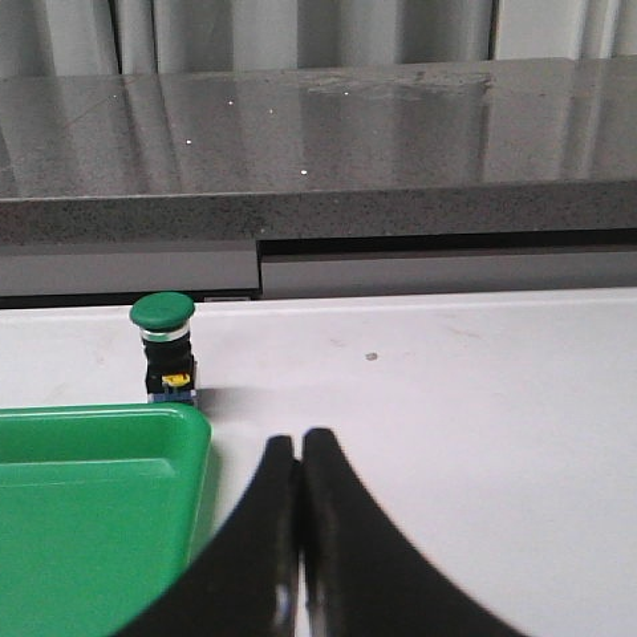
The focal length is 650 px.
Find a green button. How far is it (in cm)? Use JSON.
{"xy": [163, 311], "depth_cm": 38.9}
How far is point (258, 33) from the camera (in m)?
1.109
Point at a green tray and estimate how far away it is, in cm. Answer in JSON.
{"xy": [25, 520], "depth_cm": 34.9}
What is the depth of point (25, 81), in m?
1.006
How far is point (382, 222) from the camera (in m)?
0.518
